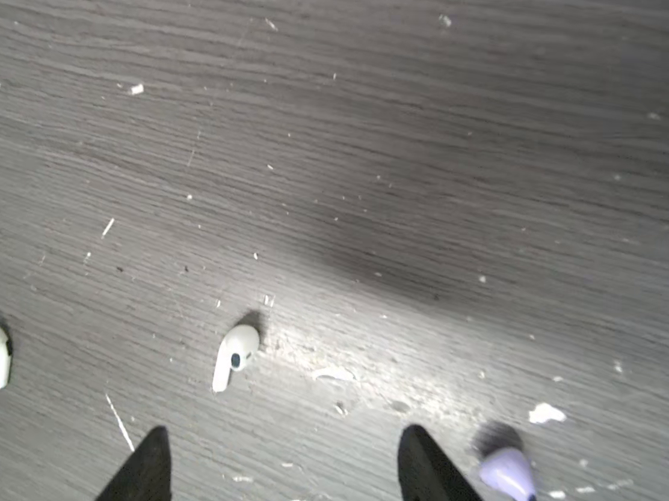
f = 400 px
Determine whether the white earbud seen at (236, 354) or the purple earbud seen at (511, 475) is closer to the gripper's fingertip. Answer: It would be the white earbud.
